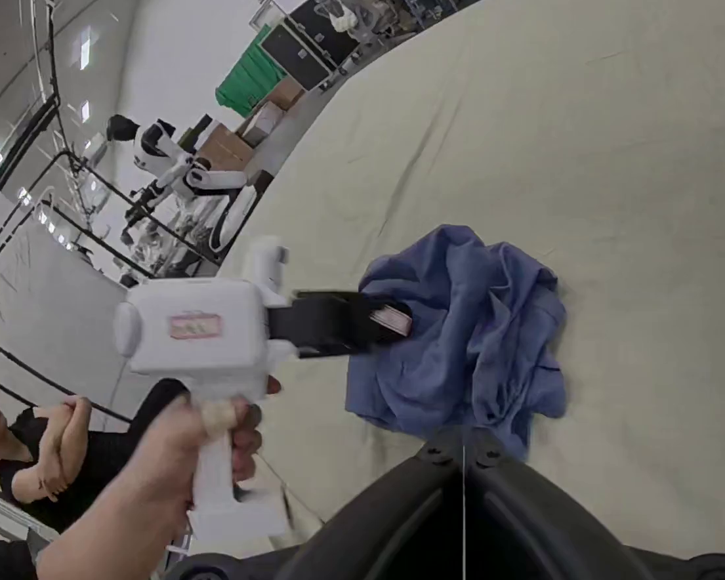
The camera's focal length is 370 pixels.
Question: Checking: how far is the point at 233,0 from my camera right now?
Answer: 6336 mm.

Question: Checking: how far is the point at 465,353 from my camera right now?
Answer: 295 mm.

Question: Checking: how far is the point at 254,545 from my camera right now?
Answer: 404 mm.

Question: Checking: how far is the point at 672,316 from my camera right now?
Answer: 208 mm.

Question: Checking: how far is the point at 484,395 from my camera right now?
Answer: 274 mm.

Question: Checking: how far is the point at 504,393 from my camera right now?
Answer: 275 mm.

